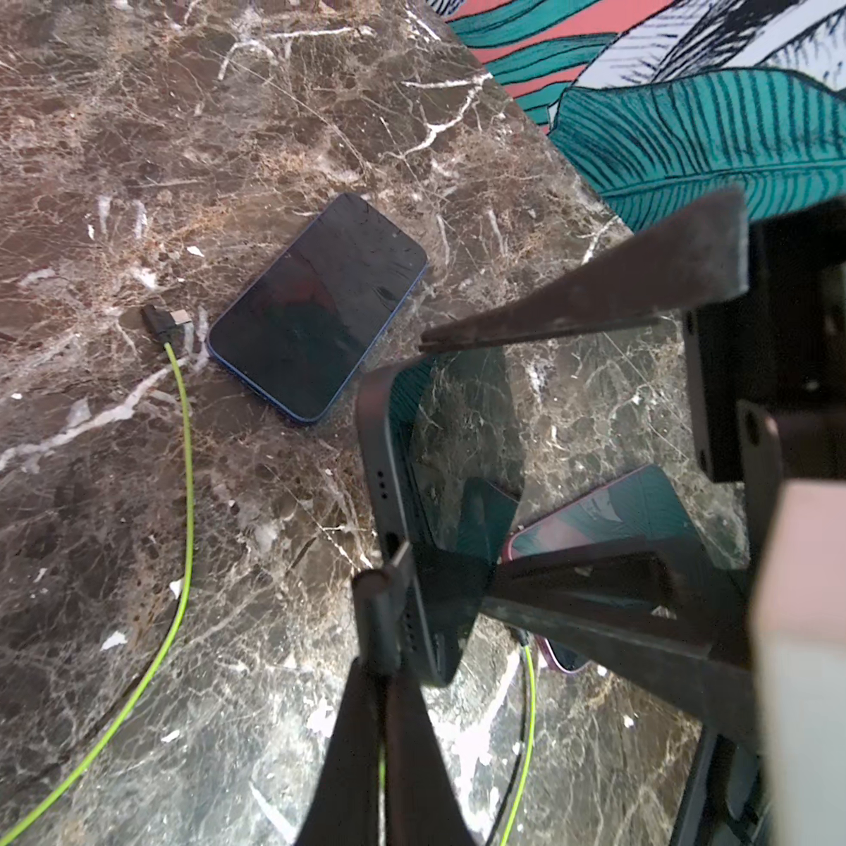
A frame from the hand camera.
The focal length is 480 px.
How much should the claw move across and up or down to aim at the blue-edged phone near x=297, y=333? Left 1.8 inches, up 0.2 inches.
How far is it, along the gripper's heading, from the fingertips to the blue-edged phone near x=297, y=333? 7.3 inches.
